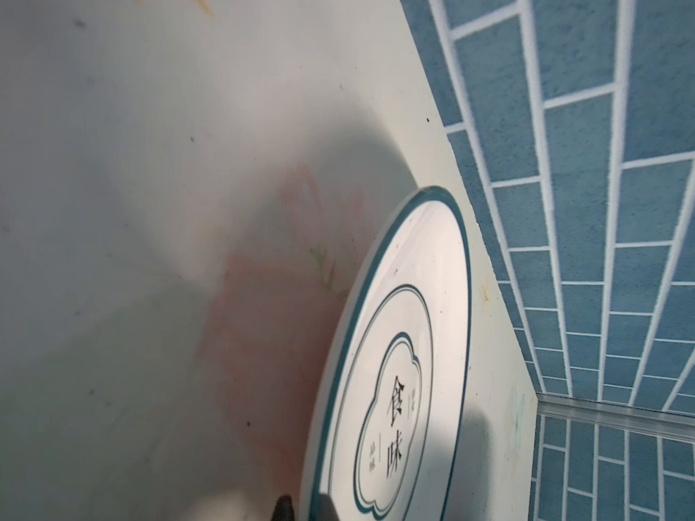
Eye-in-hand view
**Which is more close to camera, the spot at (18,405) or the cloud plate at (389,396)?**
the spot at (18,405)

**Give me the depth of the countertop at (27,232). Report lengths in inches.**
2.3 inches

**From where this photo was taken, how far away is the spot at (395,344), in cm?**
15.5 centimetres

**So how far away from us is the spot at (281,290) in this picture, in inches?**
4.5 inches

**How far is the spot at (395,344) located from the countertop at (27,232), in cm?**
13.0 centimetres

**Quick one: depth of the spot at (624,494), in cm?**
63.0 centimetres

